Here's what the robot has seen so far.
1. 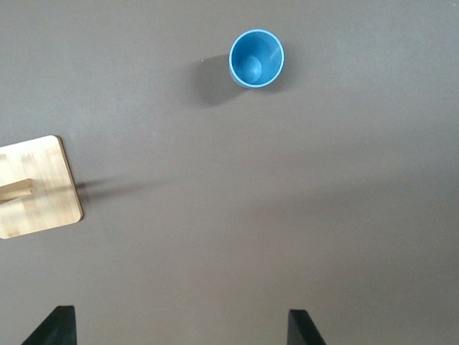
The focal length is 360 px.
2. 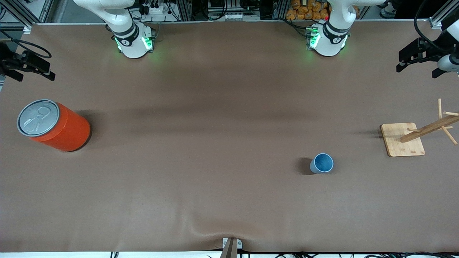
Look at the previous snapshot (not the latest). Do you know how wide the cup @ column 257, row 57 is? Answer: 87 millimeters.
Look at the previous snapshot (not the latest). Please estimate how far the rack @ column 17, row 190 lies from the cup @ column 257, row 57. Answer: 438 millimeters.
